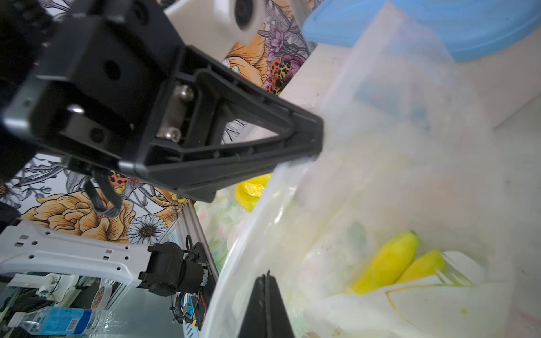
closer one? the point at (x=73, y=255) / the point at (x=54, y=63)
Of the two, the point at (x=73, y=255) and the point at (x=54, y=63), the one nearest the camera is the point at (x=54, y=63).

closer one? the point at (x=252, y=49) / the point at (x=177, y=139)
Of the two, the point at (x=252, y=49) and the point at (x=177, y=139), the one nearest the camera is the point at (x=177, y=139).

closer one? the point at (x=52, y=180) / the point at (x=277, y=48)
Of the two, the point at (x=52, y=180) and the point at (x=277, y=48), the one nearest the camera is the point at (x=52, y=180).

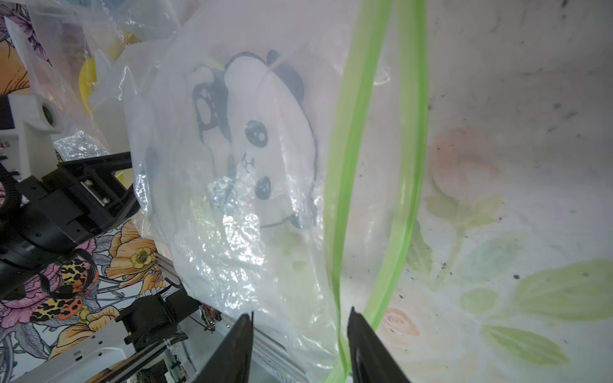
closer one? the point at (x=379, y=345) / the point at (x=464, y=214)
Of the two, the point at (x=379, y=345) and the point at (x=464, y=214), the one nearest the camera is the point at (x=379, y=345).

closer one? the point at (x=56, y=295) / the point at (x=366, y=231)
Of the two, the point at (x=56, y=295) and the point at (x=366, y=231), the one nearest the camera is the point at (x=366, y=231).

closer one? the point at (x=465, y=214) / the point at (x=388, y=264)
Of the two, the point at (x=465, y=214) and the point at (x=388, y=264), the one nearest the camera is the point at (x=465, y=214).

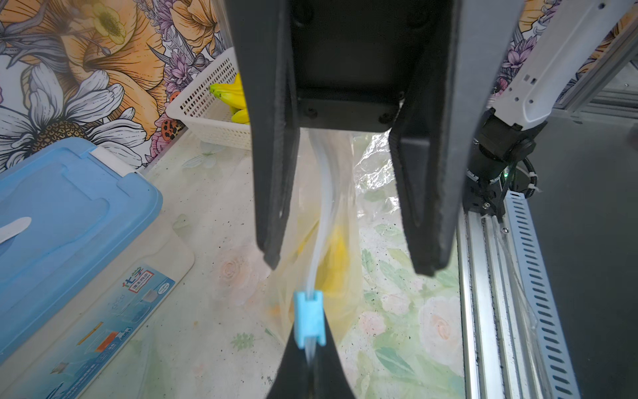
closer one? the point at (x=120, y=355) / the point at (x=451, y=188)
Of the two, the point at (x=120, y=355) and the point at (x=451, y=188), the one nearest the camera is the point at (x=451, y=188).

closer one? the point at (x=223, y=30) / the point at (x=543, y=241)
Of the two, the point at (x=223, y=30) and the point at (x=543, y=241), the one nearest the camera is the point at (x=543, y=241).

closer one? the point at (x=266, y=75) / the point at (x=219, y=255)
Of the two, the point at (x=266, y=75) and the point at (x=219, y=255), the one nearest the camera is the point at (x=266, y=75).

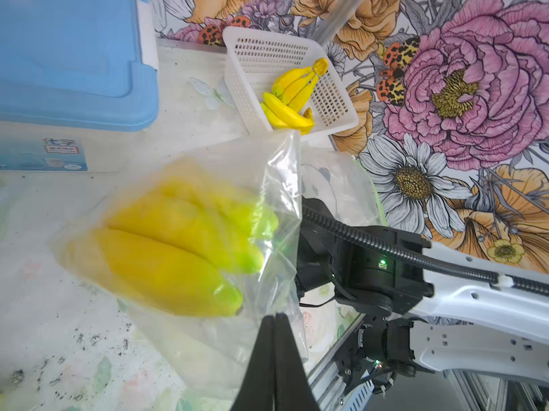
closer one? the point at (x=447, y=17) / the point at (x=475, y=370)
Of the two, the point at (x=447, y=17) and the point at (x=475, y=370), the one nearest the camera is the point at (x=475, y=370).

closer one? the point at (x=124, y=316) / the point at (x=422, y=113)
Of the two, the point at (x=124, y=316) and the point at (x=422, y=113), the one nearest the camera is the point at (x=124, y=316).

